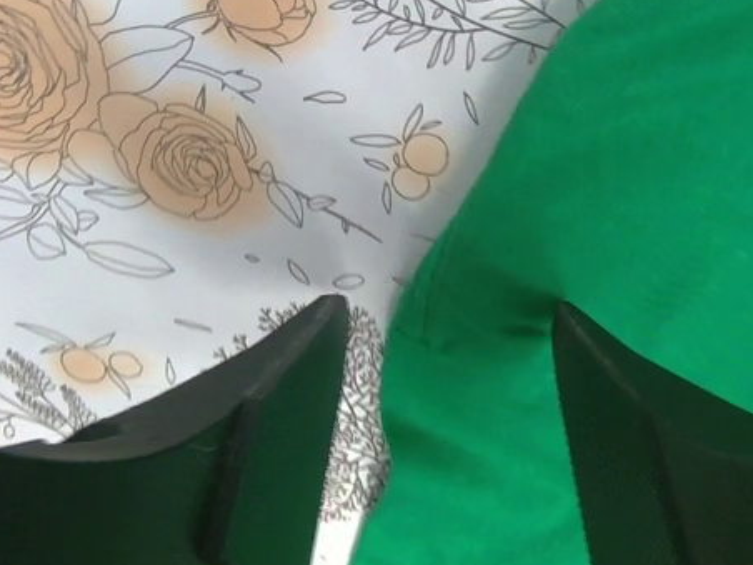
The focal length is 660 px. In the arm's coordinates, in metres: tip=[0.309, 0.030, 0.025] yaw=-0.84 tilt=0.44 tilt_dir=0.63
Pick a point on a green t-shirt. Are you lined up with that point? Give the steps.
Green t-shirt: pixel (742, 167)
Where the gripper would land: (443, 298)
Error right in the picture ≈ 0.064 m
Error up in the picture ≈ 0.034 m
Picture right, in the arm's axes = (cos(yaw), sin(yaw)) = (cos(-0.84), sin(-0.84)) = (0.667, -0.745)
Picture up, in the arm's axes = (-sin(yaw), cos(yaw)) = (0.745, 0.667)
Move = error right × picture right + error up × picture up = 0.064 × (0.667, -0.745) + 0.034 × (0.745, 0.667) = (0.068, -0.025) m
Goal = tip + move = (0.309, 0.030) + (0.068, -0.025) = (0.377, 0.005) m
Distance to move = √(0.068² + (-0.025)²) = 0.072 m
Lined up (within 0.02 m)? 0.072 ≥ 0.02, so no
